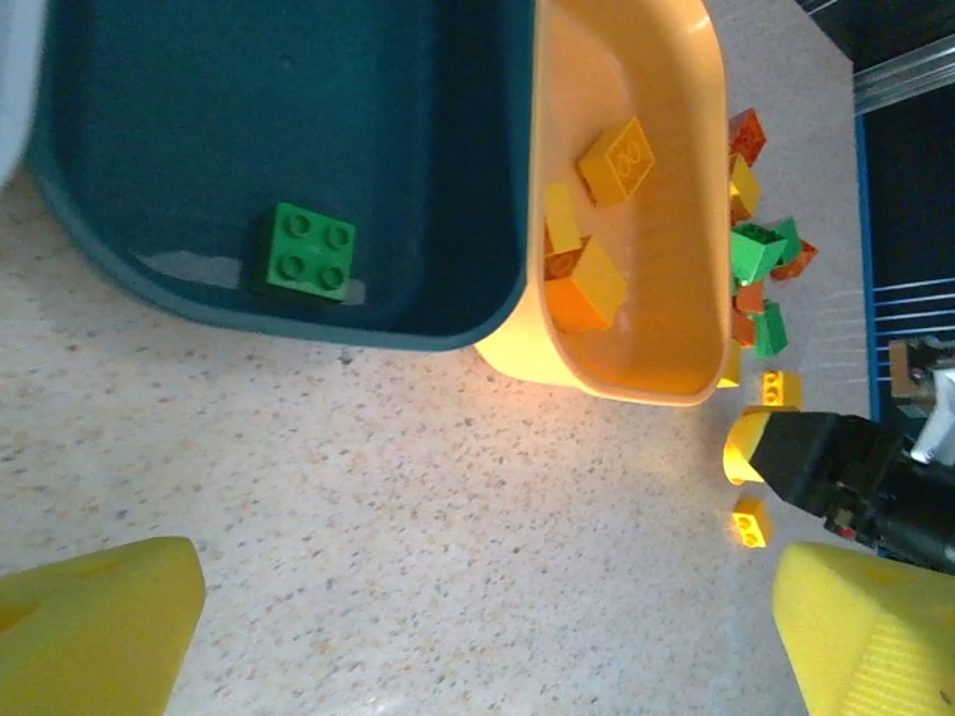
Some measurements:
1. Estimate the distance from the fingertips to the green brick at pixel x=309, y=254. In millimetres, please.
159
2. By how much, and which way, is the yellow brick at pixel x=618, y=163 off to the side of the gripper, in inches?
right: 3.0
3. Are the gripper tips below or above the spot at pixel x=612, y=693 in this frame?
Above.
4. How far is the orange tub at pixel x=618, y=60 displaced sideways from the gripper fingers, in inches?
right: 3.3
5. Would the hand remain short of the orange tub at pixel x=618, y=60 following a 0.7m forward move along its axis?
No.
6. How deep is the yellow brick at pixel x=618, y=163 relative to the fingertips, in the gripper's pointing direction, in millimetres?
287
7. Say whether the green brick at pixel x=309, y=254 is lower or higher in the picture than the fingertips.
Higher.
